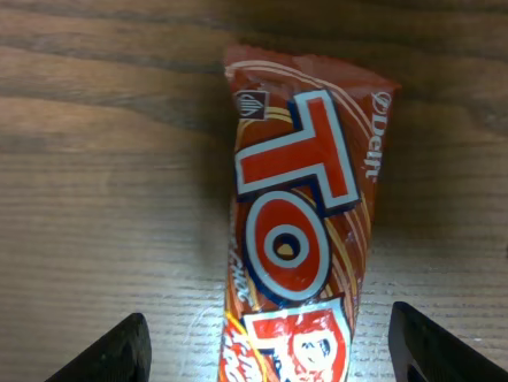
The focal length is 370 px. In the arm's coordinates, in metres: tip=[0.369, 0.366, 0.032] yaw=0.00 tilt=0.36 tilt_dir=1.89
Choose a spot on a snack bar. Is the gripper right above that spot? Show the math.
Snack bar: at (298, 253)
Spot straight below the gripper: (267, 317)
Error right in the picture ~ 0.009 m
Error up in the picture ~ 0.020 m
Picture right, in the arm's axes = (cos(yaw), sin(yaw)) = (cos(0.00), sin(0.00)) = (1.000, 0.000)
Picture up, in the arm's axes = (-sin(yaw), cos(yaw)) = (0.000, 1.000)
Move = error right * picture right + error up * picture up = 0.009 * (1.000, 0.000) + 0.020 * (0.000, 1.000) = (0.009, 0.020) m
Target = tip + move = (0.369, 0.366) + (0.009, 0.020) = (0.378, 0.386) m
Length of the move = sqrt(0.009**2 + 0.020**2) = 0.022 m
Lined up (within 0.02 m)? 0.022 >= 0.02, so no
